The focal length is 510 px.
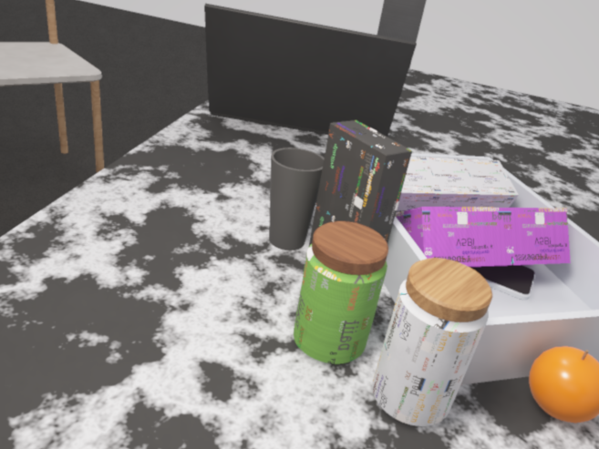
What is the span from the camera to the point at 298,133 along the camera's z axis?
99.2 centimetres

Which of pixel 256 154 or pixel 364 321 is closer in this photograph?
pixel 364 321

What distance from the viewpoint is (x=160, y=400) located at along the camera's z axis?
16.48 inches

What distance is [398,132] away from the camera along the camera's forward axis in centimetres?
108.7

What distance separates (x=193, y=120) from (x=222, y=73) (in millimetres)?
105

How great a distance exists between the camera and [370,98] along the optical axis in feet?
3.047

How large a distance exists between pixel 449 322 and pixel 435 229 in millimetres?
208

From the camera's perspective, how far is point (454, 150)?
1.039 m

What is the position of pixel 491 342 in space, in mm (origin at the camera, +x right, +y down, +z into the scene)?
(175, 107, 451)

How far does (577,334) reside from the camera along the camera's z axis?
47.7cm

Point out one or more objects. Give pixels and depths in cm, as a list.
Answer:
- box (490, 234): 57.9 cm
- cup (293, 196): 58.6 cm
- jar (340, 291): 42.7 cm

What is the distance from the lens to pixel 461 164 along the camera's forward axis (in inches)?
28.15

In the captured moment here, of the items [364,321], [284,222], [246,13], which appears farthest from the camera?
[246,13]

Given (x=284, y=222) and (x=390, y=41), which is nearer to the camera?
(x=284, y=222)

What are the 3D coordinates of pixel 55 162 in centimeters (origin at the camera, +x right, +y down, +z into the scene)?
(-101.4, -25.9, 218.9)

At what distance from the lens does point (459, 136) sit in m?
1.129

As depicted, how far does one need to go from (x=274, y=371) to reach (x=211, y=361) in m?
0.058

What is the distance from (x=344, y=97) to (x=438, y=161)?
0.293 m
